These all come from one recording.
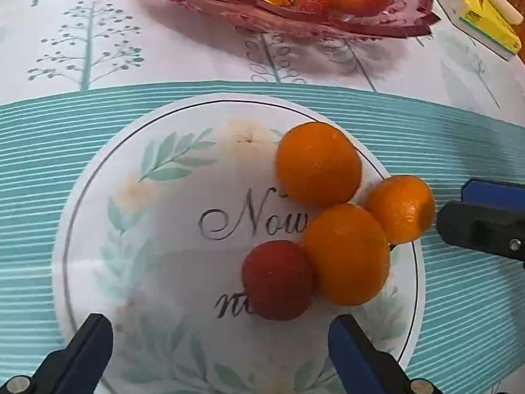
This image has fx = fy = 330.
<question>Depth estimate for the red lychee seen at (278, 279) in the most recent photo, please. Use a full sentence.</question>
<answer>The distance between the camera and the red lychee seen at (278, 279) in the most recent photo comes out to 5.0 inches.</answer>
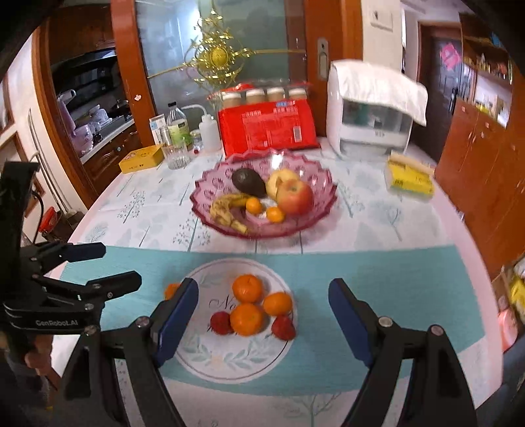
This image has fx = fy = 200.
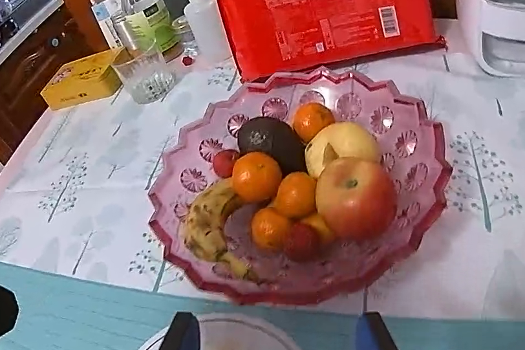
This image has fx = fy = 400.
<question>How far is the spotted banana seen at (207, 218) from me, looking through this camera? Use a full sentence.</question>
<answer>From where the picture was taken, the spotted banana seen at (207, 218) is about 13.3 inches away.</answer>
